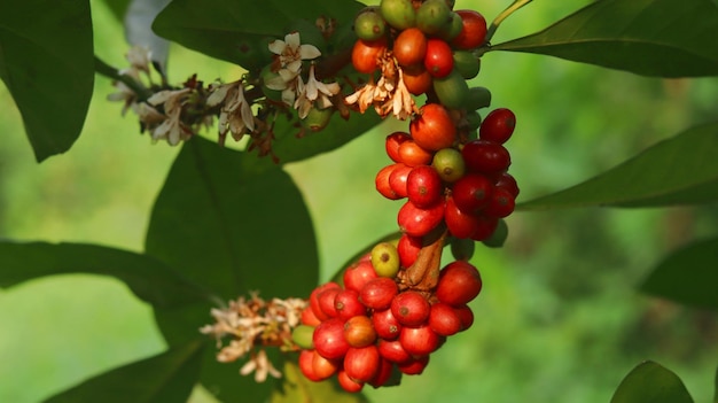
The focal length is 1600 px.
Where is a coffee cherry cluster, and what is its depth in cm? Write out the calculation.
Location: (381, 320)
Opposite edges: (301, 353), (480, 284)
Span in pixels = √((480 - 301)² + (353 - 284)²) = 192 px
Real span ≈ 5.3 cm
Depth = focal length · real span / span in pixels = 1600 · 5.3 / 192 = 44.2 cm
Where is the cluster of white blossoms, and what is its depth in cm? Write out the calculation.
Location: (255, 331)
Opposite edges: (217, 354), (305, 307)
Span in pixels = √((305 - 217)² + (354 - 307)²) = 100 px
Real span ≈ 3.2 cm
Depth = focal length · real span / span in pixels = 1600 · 3.2 / 100 = 51.2 cm
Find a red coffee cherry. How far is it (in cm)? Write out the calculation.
Location: (485, 157)
Opposite edges: (461, 152), (510, 162)
Span in pixels = √((510 - 461)² + (162 - 152)²) = 50 px
Real span ≈ 1.3 cm
Depth = focal length · real span / span in pixels = 1600 · 1.3 / 50 = 41.6 cm
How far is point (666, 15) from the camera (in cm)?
46.8
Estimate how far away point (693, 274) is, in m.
0.577
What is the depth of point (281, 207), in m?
0.583
